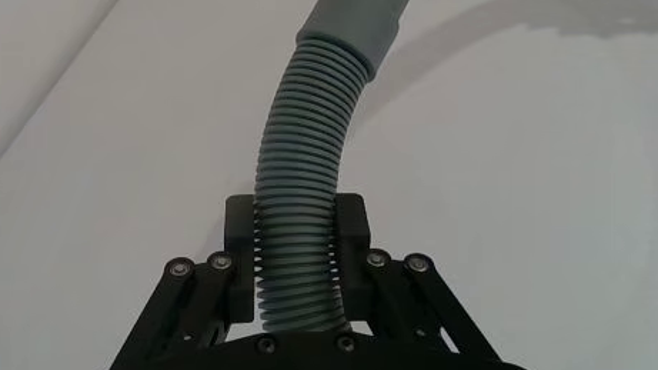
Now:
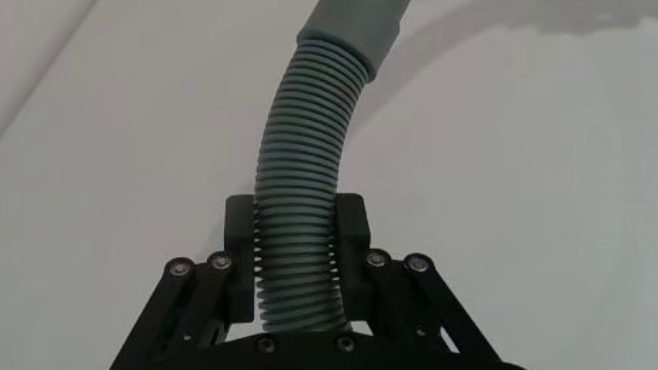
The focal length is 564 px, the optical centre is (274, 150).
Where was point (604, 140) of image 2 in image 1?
[624, 149]
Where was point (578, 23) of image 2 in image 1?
[601, 27]
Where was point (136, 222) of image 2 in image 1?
[139, 216]
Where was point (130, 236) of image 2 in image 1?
[133, 230]
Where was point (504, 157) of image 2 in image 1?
[520, 163]
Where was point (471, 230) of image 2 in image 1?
[483, 237]
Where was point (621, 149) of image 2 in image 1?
[642, 158]
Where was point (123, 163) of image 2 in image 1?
[129, 156]
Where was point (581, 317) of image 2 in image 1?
[596, 331]
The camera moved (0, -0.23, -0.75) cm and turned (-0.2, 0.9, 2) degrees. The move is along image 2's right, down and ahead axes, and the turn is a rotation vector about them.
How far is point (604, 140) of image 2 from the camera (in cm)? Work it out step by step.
Same point in image 1: (624, 149)
Lens distortion: small
Without the rotation = (624, 149) rotated by (0.2, -0.9, -2) degrees = (612, 135)
Shift in x = 612 - 604 = 8 px, too small to triangulate
Depth ~ 28.3 cm
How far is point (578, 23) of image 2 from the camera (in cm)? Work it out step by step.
Same point in image 1: (601, 27)
Lens distortion: small
Without the rotation = (601, 27) rotated by (0.2, -0.9, -2) degrees = (585, 15)
Shift in y = 15 - 23 = -8 px, too small to triangulate
Depth ~ 31.2 cm
